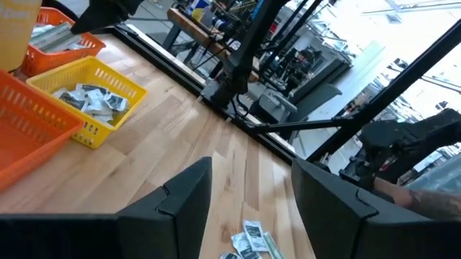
- How far does the hand have to reach forward to get level with the orange basket at (40, 61) in inches? Just the number.
= 9.8
- For alignment with the orange basket at (40, 61), how should the TCP move across and up or down in its own frame in inches? Just the number. Use signs: + is left and up.
= 11.3, 1.4
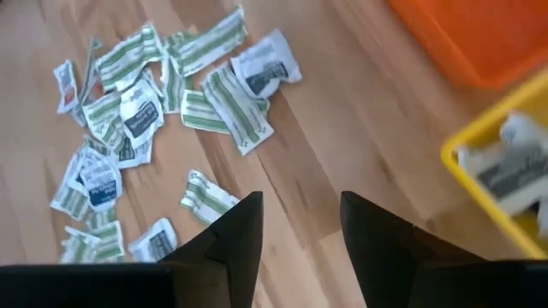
- How far does the hand have to reach forward to get level with the orange basket at (482, 37) in inches? Just the number.
= 4.2
- For alignment with the orange basket at (482, 37), how should the TCP move across and up or down in its own frame in inches? Just the number. Count left and up as positive.
= -5.0, 2.5
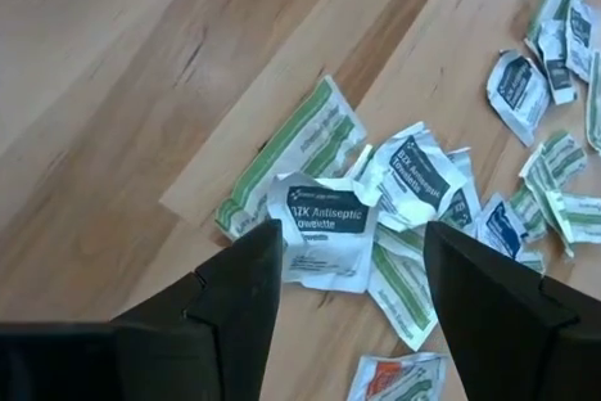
- How far does the hand have to reach forward to get level with the long green-striped strip at (384, 265) in inches? Just the number.
= 2.7
- For alignment with the long green-striped strip at (384, 265), how should the TCP move across and up or down in its own frame in inches? Just the number. Count left and up as positive.
= -0.8, -1.9
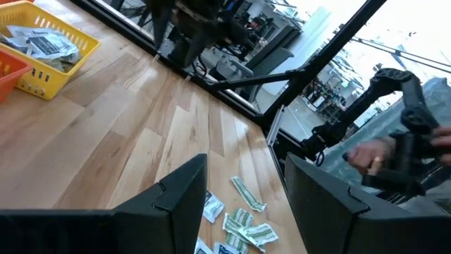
- How far does the hand have to reach forward to get level with the red basket at (15, 67) in inches? Just the number.
= 6.4
- For alignment with the yellow basket at (43, 82), how should the TCP move across and up or down in its own frame in inches? Just the number. Positive means left and up.
= 9.6, 0.5
